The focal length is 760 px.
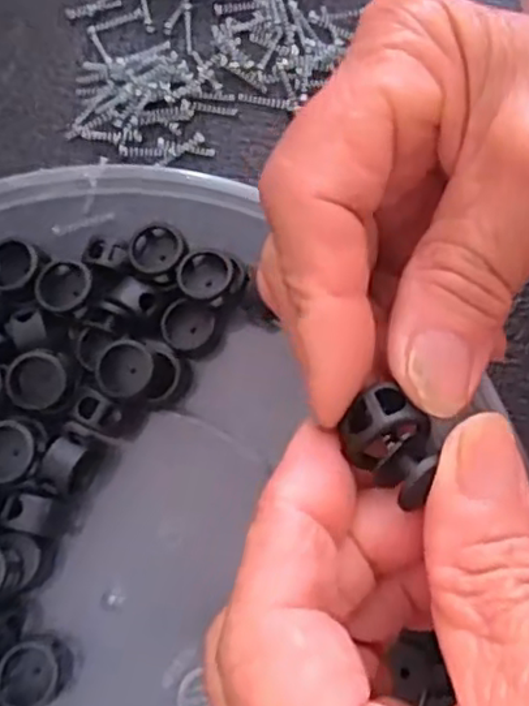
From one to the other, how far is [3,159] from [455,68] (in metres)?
0.184

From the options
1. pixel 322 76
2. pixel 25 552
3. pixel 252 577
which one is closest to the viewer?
pixel 252 577

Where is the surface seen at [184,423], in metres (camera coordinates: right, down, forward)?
(-0.023, 0.020, 0.247)

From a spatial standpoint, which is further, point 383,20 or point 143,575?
point 143,575

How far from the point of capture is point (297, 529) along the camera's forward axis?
13.8 cm

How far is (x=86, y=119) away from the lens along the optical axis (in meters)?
0.271

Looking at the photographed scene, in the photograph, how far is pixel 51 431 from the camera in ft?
0.788

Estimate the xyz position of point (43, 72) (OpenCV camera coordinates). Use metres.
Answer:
(-0.079, -0.103, 0.278)

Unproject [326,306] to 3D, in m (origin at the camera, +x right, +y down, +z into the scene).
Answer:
(0.012, -0.009, 0.146)

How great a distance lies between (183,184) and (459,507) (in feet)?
0.433

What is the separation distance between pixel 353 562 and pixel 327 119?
85 mm

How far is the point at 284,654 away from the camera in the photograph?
0.122m

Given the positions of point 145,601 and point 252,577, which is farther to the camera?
point 145,601

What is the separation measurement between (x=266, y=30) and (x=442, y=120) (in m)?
0.147

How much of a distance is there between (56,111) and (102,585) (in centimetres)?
15.8

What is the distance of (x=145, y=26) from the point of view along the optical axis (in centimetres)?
27.7

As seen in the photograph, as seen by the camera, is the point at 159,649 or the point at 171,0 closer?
the point at 159,649

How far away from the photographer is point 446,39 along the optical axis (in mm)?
140

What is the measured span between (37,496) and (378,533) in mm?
116

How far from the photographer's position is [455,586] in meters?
0.137

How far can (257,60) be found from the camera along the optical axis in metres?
0.266

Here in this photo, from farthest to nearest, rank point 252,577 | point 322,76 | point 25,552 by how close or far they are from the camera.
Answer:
point 322,76 → point 25,552 → point 252,577

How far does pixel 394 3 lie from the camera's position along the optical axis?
0.144m
